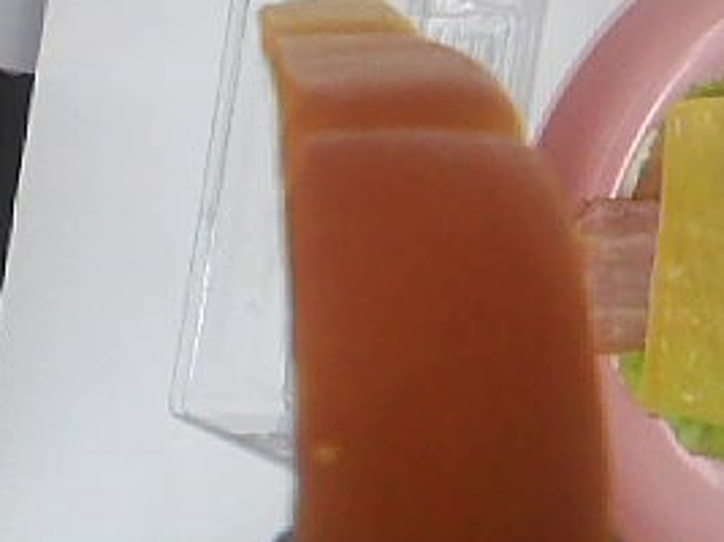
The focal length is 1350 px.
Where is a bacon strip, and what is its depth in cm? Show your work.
Position in the image: (616, 226)
Endpoints: (616, 199), (616, 350)
Size in pixels = 350 - 199 = 151 px
Real size ~ 4.6 cm
Distance from the camera = focal length * real size / size in pixels = 1350 * 4.6 / 151 = 41.1 cm
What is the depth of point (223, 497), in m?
0.64
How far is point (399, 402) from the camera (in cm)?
7.6
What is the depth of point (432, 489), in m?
0.08
